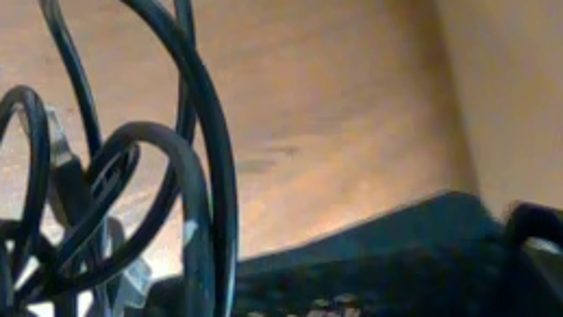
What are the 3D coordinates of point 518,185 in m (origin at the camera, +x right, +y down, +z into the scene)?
(0.283, 0.034, 0.890)

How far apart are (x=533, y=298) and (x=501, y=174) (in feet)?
2.569

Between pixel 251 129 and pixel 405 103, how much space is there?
0.902ft

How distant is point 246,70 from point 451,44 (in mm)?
406

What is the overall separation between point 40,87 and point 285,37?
0.262 meters

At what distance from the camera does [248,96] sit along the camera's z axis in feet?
1.824

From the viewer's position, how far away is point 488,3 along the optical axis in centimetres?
84.4

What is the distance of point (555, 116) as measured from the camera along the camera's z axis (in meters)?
0.843

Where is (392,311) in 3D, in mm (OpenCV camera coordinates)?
(24, 34, 161)

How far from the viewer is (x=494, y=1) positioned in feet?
2.757

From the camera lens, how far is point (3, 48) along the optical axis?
38.0 centimetres

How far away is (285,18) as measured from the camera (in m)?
0.613

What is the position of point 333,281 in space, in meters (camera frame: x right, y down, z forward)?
(0.011, 0.027, 0.154)

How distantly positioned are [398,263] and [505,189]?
788 mm

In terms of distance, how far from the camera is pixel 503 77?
2.831 feet

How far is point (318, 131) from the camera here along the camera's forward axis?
0.632 m

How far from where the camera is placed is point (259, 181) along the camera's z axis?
55.6 cm

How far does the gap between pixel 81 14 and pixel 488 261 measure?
33.8 cm
